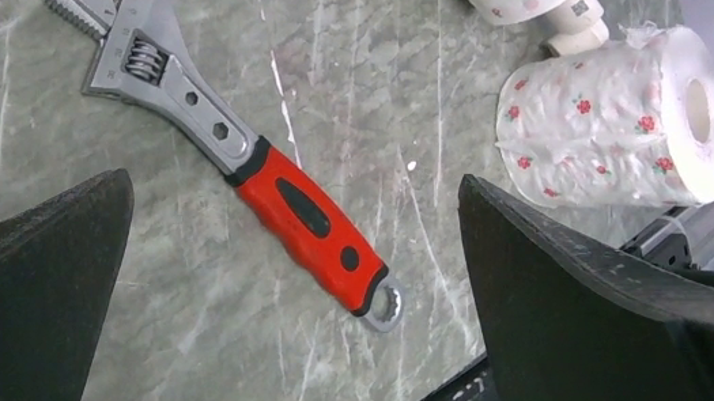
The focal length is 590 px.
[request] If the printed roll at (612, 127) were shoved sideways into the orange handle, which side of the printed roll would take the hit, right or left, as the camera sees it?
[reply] left
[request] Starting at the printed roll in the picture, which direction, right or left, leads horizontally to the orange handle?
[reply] left
